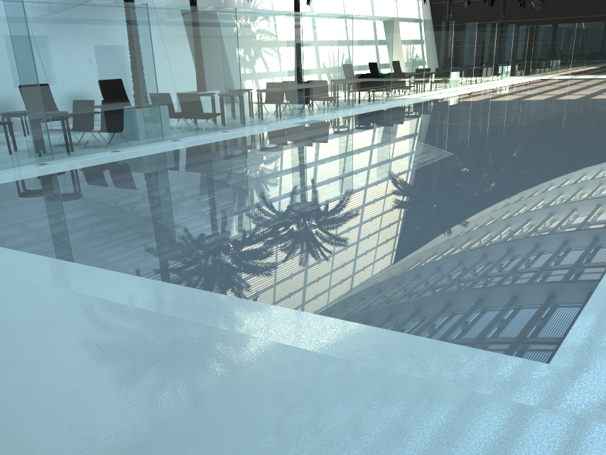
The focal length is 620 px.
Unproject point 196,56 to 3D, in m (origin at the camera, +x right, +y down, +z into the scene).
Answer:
(-2.38, -3.73, 14.70)

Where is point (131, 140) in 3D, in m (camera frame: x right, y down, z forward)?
(-3.54, -1.75, 13.27)

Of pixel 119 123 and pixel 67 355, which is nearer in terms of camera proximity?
pixel 67 355

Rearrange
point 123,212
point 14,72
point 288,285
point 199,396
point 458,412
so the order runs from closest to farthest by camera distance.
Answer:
point 458,412 < point 199,396 < point 288,285 < point 123,212 < point 14,72

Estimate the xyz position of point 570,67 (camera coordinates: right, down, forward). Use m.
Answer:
(14.88, -8.67, 36.73)

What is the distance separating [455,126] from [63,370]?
13.0 metres

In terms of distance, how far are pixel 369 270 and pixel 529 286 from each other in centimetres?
126

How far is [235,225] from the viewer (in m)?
6.76

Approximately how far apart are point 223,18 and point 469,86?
17.2 metres

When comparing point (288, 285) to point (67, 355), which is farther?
point (288, 285)

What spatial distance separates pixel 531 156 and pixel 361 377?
27.1 feet

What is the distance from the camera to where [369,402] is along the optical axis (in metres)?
3.00

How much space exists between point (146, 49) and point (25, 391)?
444 inches

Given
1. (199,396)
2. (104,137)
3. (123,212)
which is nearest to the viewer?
(199,396)

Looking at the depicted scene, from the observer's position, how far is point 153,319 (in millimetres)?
4150

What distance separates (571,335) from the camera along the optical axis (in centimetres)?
378

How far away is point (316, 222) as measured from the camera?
6.79 m

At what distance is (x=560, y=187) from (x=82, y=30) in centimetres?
889

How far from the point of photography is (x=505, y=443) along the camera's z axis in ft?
8.61

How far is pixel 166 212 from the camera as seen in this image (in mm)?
7513

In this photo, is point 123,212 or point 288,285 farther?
point 123,212

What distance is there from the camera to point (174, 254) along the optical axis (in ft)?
19.0

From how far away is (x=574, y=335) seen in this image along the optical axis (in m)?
3.79
